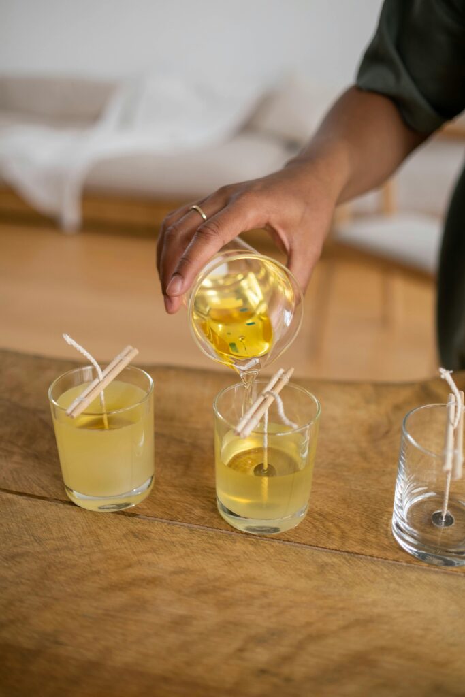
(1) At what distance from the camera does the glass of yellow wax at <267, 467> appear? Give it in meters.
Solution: Roughly 0.700 metres from the viewpoint.
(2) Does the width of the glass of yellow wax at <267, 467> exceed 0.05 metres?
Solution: Yes.
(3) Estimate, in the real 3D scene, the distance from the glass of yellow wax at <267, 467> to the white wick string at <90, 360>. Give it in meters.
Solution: That's roughly 0.145 metres.
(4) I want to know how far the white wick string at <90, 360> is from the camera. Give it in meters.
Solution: Around 0.733 metres.
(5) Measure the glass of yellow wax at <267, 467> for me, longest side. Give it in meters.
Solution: It's 0.100 metres long.
